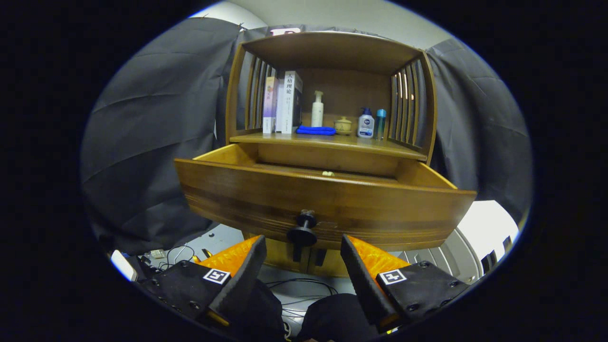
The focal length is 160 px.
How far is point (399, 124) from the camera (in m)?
0.483
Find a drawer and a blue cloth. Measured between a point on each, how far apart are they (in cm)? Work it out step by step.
Drawer: pixel (362, 208), depth ≈ 17.0 cm
Blue cloth: pixel (321, 131), depth ≈ 51.7 cm
Gap in the image plane ≈ 22.5 cm
Depth gap = 51.7 - 17.0 = 34.7 cm
Distance = √(gap in the image plane² + depth gap²) = √(22.5² + 34.7²) = 41.4 cm
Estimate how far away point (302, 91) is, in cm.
60.2
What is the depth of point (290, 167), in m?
0.511
